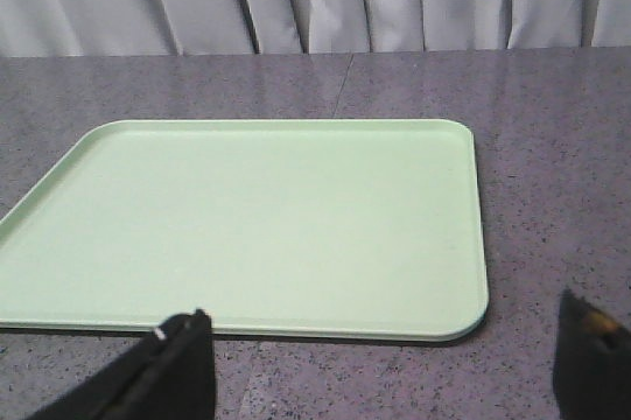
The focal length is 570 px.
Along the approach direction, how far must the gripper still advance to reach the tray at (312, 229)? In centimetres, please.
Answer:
About 30.1 cm.
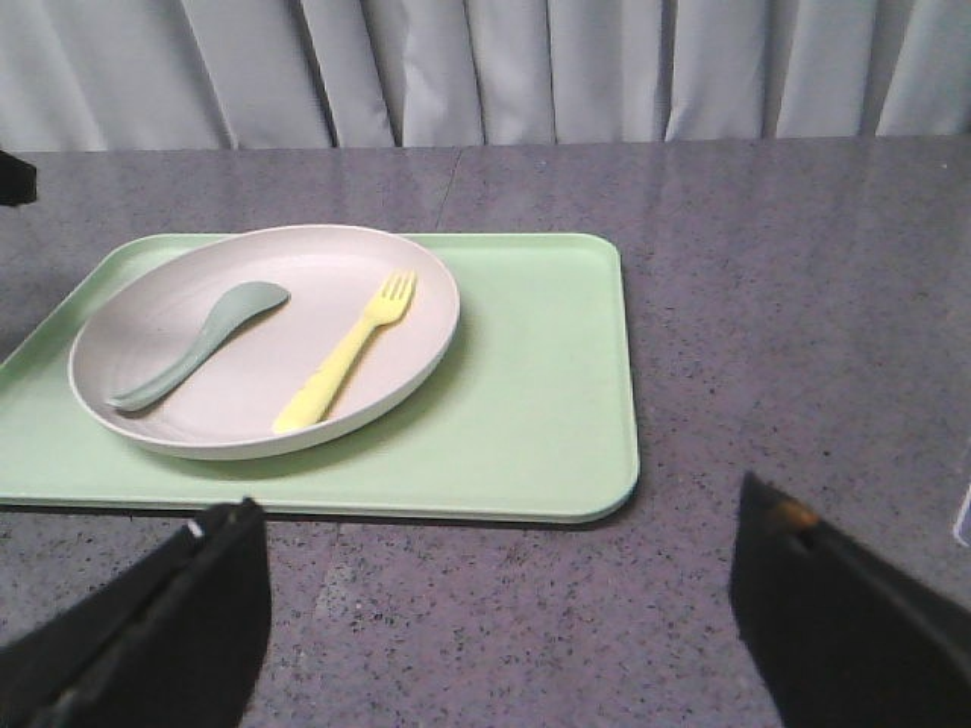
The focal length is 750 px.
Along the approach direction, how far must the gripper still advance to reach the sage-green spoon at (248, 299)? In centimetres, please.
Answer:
About 36.3 cm.
